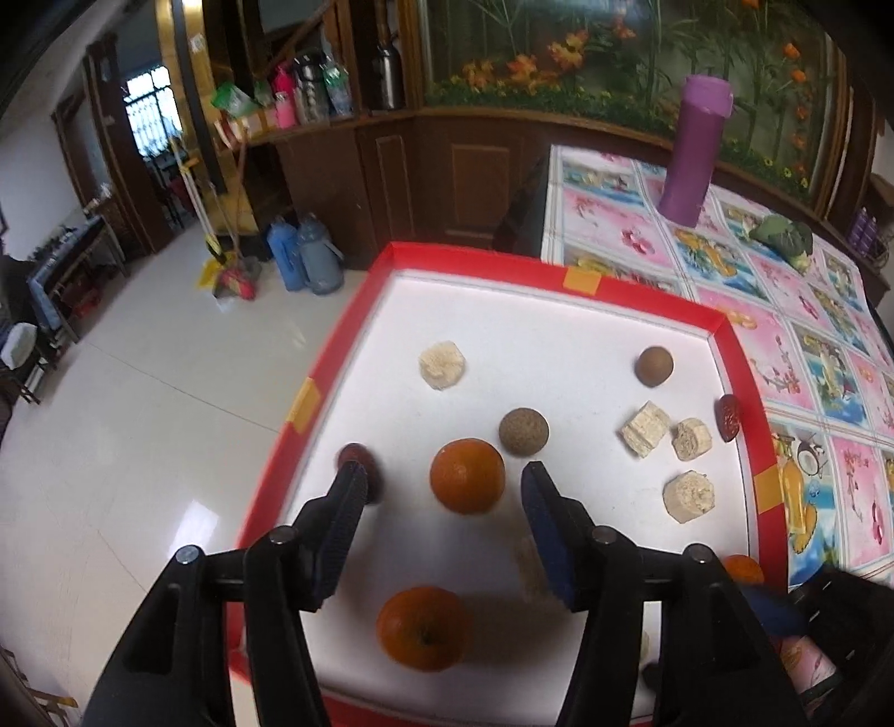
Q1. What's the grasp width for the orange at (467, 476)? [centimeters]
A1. Looks like 3.1 cm.

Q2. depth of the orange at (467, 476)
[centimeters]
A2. I'd say 12.9 cm.

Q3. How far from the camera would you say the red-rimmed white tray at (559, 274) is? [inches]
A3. I'd estimate 8.5 in.

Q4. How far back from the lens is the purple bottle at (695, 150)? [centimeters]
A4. Maybe 26.4 cm.

